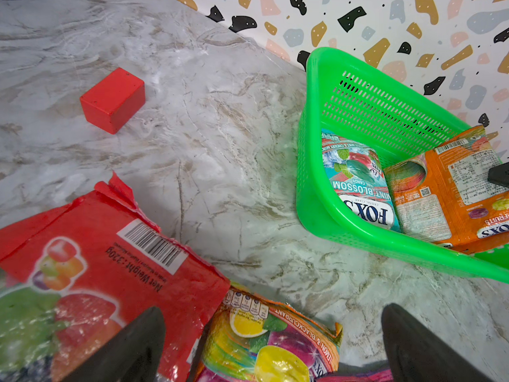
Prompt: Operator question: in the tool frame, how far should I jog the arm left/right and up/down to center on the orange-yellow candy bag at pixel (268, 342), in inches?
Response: 0.1 in left, 3.7 in down

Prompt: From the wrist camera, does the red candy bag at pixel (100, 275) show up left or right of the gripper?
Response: left

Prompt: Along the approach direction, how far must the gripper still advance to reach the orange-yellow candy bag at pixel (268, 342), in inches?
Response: 1.8 in

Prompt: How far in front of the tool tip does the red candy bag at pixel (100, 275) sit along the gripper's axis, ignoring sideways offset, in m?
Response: 0.037 m

